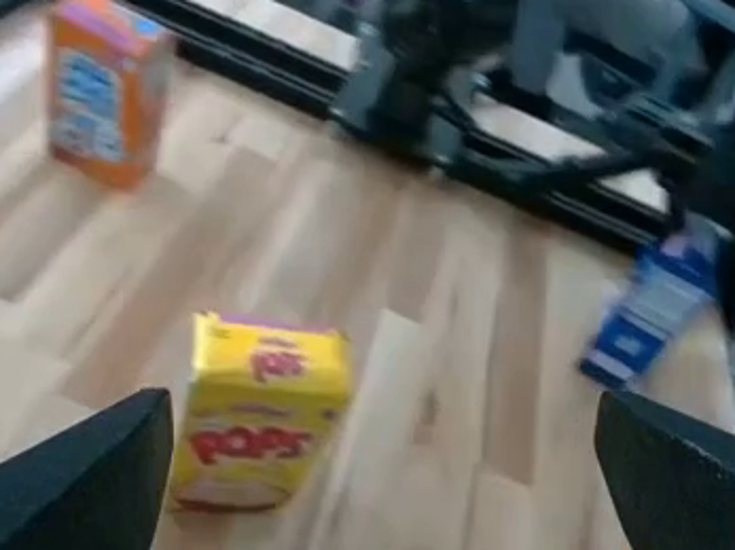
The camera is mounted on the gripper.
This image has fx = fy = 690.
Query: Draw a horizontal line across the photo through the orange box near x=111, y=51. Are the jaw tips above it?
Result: No.
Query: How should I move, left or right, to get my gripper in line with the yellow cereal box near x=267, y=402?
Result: Looks like left.
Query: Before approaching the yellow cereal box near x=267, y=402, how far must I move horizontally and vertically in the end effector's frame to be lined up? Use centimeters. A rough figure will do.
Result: Shift 4 cm left and 9 cm down.
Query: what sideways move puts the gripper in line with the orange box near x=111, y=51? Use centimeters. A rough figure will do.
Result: That's 15 cm left.
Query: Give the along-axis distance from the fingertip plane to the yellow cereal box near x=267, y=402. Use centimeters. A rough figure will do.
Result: About 18 cm along the axis.
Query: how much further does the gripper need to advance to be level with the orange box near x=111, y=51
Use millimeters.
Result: 373 mm or so.
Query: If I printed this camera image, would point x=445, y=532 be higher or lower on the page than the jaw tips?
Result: Point x=445, y=532 is lower in the camera image.
